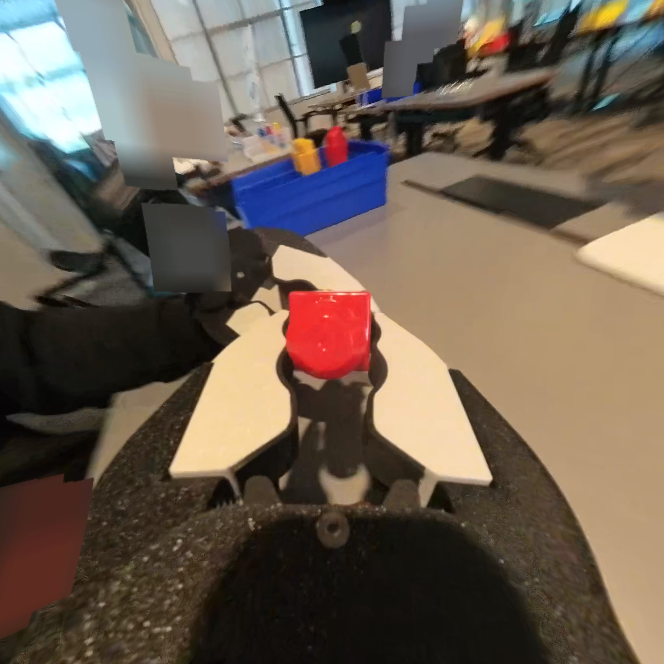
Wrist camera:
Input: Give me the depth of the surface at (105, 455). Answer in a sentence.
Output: The camera's distance to the surface at (105, 455) comes out to 0.9 feet.
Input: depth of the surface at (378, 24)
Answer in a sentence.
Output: The surface at (378, 24) lies at roughly 14.4 feet from the camera.
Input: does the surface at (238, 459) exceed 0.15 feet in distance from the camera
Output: yes
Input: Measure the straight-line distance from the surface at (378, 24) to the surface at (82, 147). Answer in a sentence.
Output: The direct distance between the surface at (378, 24) and the surface at (82, 147) works out to 15.5 feet.
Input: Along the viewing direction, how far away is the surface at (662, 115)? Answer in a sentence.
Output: In camera coordinates, the surface at (662, 115) has a depth of 9.0 feet.
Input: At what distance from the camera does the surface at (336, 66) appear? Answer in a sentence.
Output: In camera coordinates, the surface at (336, 66) has a depth of 15.0 feet.
